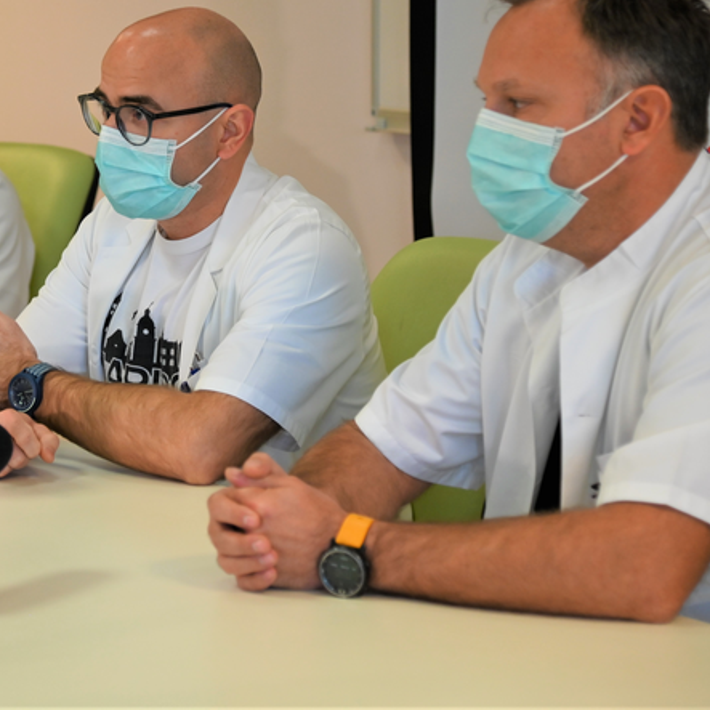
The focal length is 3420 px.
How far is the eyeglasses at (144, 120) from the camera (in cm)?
381.2
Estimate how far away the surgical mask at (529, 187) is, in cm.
297.0
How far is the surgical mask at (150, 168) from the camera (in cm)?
377.7
